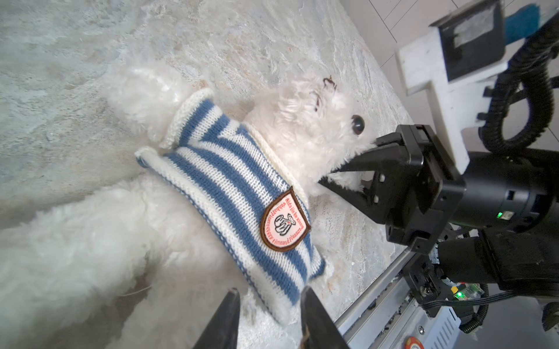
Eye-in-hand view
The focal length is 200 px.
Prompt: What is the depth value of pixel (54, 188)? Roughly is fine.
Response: ~16 centimetres

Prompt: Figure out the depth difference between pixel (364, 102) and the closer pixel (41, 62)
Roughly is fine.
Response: ~26 centimetres

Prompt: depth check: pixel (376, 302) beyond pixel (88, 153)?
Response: Yes

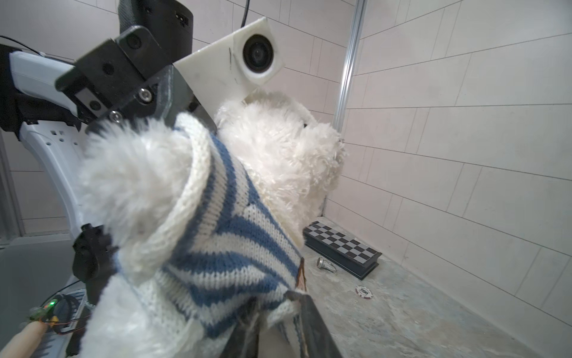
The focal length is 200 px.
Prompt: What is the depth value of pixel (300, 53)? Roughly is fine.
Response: ~75 centimetres

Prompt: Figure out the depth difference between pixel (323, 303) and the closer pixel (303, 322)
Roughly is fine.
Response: ~38 centimetres

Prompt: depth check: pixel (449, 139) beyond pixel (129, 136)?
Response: Yes

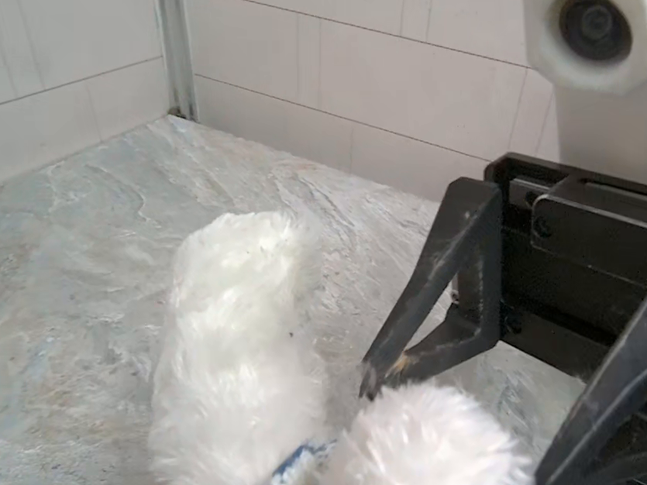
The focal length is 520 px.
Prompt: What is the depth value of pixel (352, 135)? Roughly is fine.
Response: ~82 centimetres

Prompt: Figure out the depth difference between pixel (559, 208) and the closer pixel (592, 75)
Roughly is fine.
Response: ~3 centimetres

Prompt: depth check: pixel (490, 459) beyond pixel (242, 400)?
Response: No

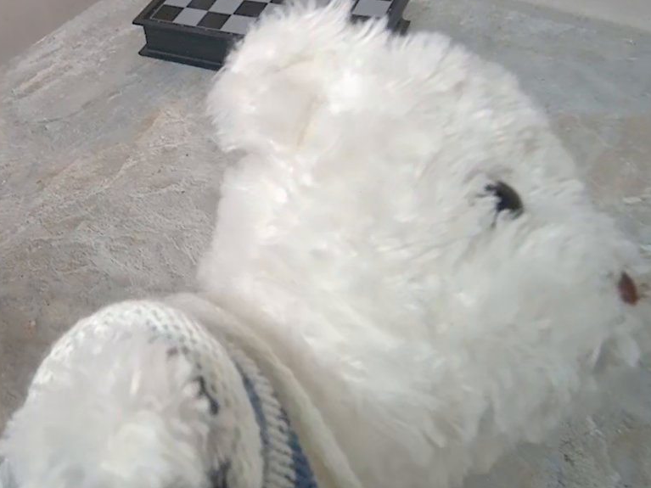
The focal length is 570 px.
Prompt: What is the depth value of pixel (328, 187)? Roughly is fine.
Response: ~16 centimetres

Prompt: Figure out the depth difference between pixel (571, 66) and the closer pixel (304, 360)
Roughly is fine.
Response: ~43 centimetres

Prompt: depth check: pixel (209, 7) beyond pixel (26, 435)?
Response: Yes

